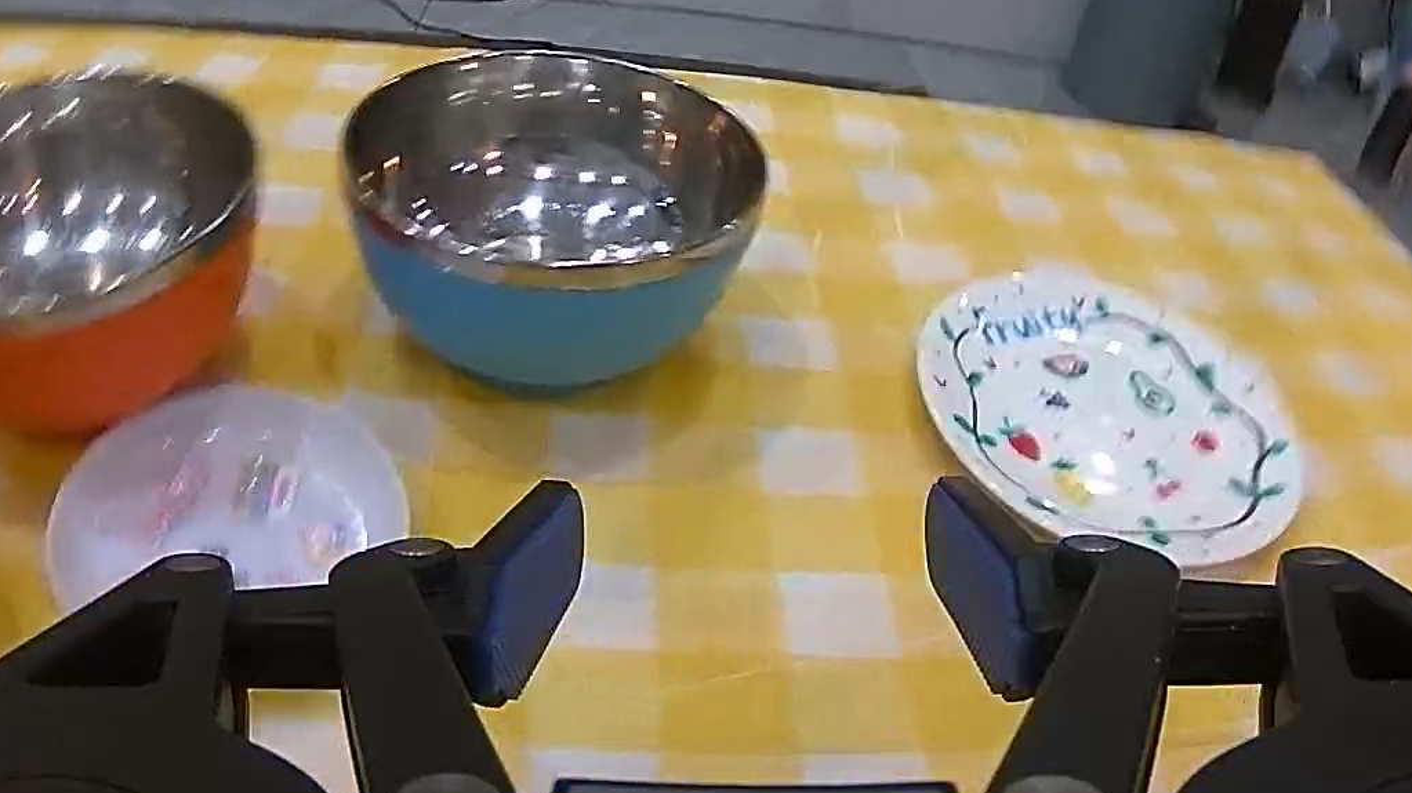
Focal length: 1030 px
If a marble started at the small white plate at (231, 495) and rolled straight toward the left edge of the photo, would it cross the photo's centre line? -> no
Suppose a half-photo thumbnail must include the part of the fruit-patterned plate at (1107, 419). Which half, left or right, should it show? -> right
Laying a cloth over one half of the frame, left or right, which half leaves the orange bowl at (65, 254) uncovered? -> right
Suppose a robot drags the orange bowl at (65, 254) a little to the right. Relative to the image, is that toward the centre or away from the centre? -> toward the centre
